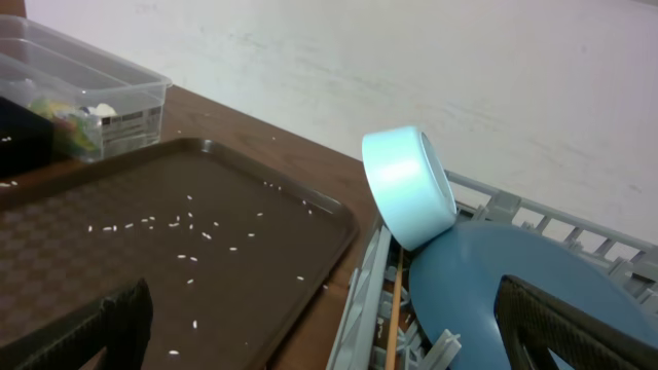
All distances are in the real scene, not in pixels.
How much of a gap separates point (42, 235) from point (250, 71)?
0.464m

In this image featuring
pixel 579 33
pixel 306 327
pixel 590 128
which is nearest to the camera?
pixel 306 327

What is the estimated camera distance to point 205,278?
30.6cm

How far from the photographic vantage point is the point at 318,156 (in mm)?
609

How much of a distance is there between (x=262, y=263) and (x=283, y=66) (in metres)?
0.422

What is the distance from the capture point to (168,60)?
28.36 inches

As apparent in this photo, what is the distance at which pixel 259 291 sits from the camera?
12.22 inches

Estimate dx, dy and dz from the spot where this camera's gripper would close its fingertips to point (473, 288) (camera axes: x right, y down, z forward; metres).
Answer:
(0.103, 0.038, 0.136)

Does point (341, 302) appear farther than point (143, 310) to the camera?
Yes

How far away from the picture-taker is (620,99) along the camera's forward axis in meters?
0.472

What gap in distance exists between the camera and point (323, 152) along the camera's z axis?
630 mm

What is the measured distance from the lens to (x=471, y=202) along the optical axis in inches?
23.49

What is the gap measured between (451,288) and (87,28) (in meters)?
0.944

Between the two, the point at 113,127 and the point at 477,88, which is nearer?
the point at 113,127

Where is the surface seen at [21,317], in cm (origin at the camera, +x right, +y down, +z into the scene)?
(-21.7, 9.5, 23.6)

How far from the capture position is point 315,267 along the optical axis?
0.358 m

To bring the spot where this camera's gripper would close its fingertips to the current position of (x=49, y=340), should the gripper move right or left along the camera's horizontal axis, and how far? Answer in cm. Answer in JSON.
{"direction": "left", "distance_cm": 5.2}

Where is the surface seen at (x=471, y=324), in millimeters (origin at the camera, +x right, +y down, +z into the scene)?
(95, 92, 217)

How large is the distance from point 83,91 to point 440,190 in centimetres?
37.6

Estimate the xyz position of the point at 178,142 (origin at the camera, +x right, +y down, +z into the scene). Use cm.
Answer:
(-21.9, -6.1, 49.4)

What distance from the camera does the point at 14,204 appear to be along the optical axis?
1.055 feet

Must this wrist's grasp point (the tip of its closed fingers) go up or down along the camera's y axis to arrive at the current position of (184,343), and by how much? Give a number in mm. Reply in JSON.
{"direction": "down", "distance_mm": 86}

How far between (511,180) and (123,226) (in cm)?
56.6

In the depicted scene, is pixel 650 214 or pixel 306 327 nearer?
pixel 306 327

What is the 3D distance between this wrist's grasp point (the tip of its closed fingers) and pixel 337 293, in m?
0.252

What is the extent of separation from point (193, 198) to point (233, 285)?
5.63 inches

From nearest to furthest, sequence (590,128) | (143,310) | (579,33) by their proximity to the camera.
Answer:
(143,310), (579,33), (590,128)
